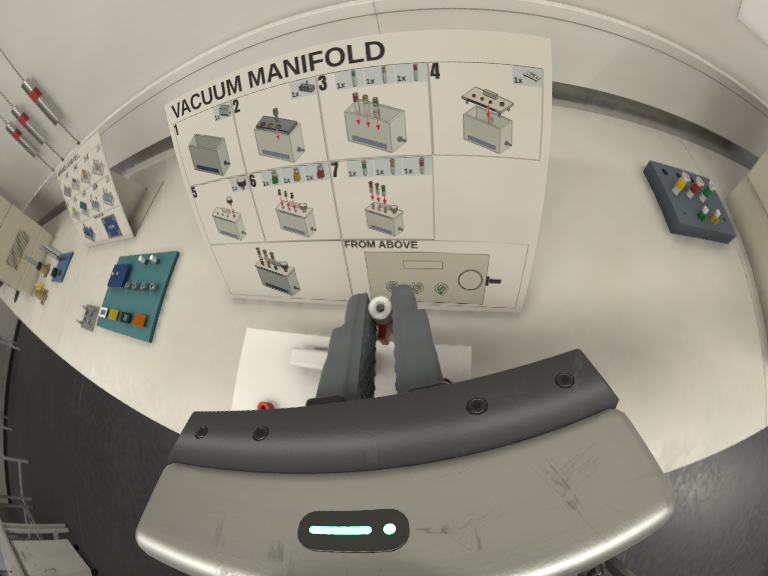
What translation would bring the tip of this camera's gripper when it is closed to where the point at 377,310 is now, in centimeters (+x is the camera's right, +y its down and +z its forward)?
(-0.3, 0.2, -1.2)

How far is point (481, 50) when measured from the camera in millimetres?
176

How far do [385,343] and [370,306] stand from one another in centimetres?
2.4

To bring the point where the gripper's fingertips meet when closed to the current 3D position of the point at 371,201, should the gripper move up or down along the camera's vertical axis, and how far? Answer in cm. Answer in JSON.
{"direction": "up", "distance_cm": 9.6}

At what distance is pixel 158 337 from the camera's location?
1.370ft

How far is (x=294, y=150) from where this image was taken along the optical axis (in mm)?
261

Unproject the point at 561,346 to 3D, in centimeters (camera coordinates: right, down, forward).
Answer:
(21.8, 7.2, 30.8)

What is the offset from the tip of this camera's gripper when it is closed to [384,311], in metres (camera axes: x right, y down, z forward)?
(0.000, 0.002, -0.017)

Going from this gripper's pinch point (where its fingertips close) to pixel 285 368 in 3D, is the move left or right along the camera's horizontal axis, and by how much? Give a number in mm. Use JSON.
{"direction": "left", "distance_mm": 78}

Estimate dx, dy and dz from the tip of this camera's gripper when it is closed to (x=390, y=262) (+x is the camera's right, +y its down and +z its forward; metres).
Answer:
(0.007, -0.038, 0.169)

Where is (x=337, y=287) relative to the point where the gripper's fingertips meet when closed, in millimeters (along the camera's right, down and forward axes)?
(-57, -10, 206)

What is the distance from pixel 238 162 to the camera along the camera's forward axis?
10.86 inches

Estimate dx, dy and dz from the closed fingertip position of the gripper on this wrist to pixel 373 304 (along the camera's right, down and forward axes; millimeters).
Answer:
(-5, -1, -15)

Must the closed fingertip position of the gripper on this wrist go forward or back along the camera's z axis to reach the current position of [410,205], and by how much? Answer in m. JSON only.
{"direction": "forward", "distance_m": 0.125}

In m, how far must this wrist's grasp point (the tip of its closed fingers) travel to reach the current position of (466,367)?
0.086

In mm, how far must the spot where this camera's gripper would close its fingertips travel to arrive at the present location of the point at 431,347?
59

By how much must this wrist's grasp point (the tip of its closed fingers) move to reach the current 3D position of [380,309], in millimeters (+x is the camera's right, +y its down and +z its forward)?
(-2, 1, -8)

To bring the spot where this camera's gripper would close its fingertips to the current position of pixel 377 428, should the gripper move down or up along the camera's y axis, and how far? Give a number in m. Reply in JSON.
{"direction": "down", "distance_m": 0.020}
